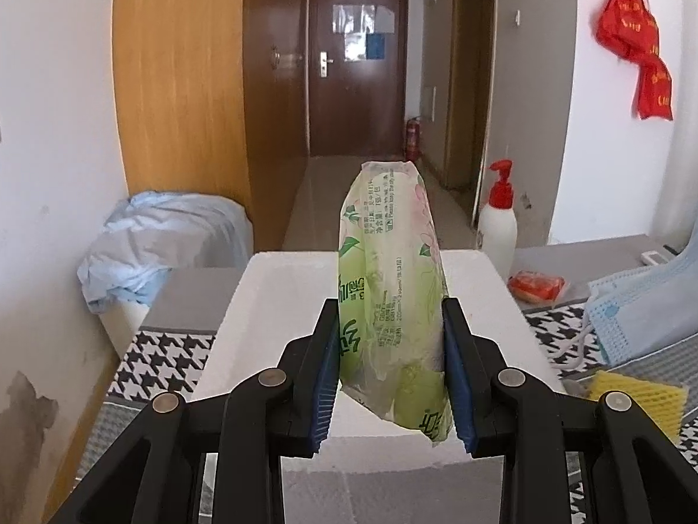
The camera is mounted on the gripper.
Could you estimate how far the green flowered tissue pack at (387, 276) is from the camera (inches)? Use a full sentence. From the viewpoint of this photo, the green flowered tissue pack at (387, 276) is 4.1 inches away.
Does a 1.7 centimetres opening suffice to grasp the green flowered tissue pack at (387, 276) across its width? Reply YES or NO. NO
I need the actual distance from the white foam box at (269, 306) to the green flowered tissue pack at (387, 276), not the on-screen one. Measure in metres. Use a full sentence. The actual distance between the white foam box at (269, 306) and the green flowered tissue pack at (387, 276) is close to 0.150 metres.
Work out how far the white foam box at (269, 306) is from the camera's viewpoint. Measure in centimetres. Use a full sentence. The distance between the lens and the white foam box at (269, 306) is 22.3 centimetres.
